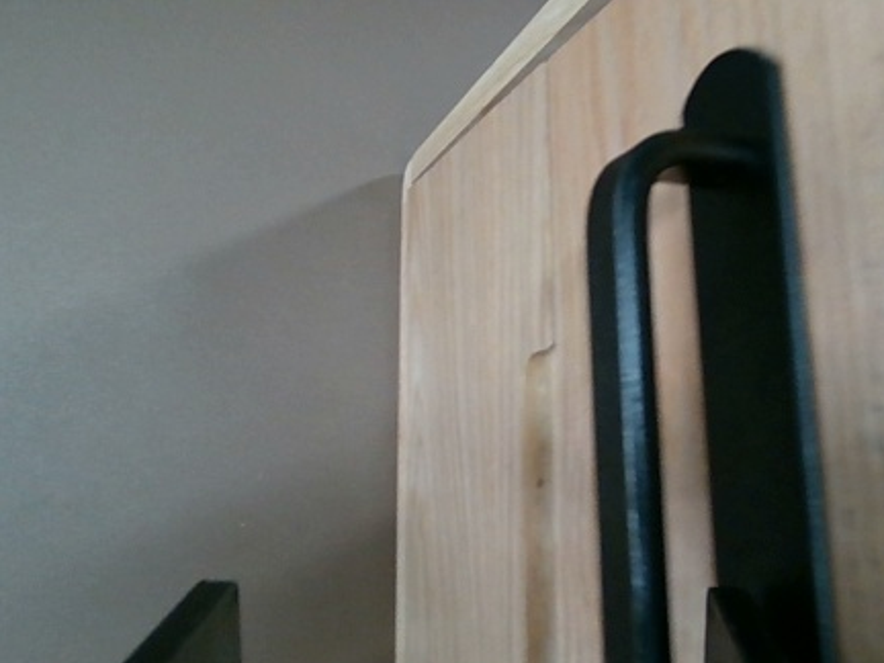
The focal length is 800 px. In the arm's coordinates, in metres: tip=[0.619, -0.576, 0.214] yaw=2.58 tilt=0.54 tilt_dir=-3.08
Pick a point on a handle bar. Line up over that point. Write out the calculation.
Handle bar: pixel (627, 477)
Where the gripper would land: (298, 487)
Error right in the picture ≈ 0.011 m
Error up in the picture ≈ 0.019 m
Picture right, in the arm's axes = (cos(yaw), sin(yaw)) = (cos(2.58), sin(2.58)) = (-0.846, 0.533)
Picture up, in the arm's axes = (-sin(yaw), cos(yaw)) = (-0.533, -0.846)
Move = error right × picture right + error up × picture up = 0.011 × (-0.846, 0.533) + 0.019 × (-0.533, -0.846) = (-0.019, -0.010) m
New position = tip + move = (0.619, -0.576) + (-0.019, -0.010) = (0.600, -0.586) m
Distance to move = √((-0.019)² + (-0.010)²) = 0.021 m
Lined up before moving (within 0.02 m)? 0.021 ≥ 0.02, so no
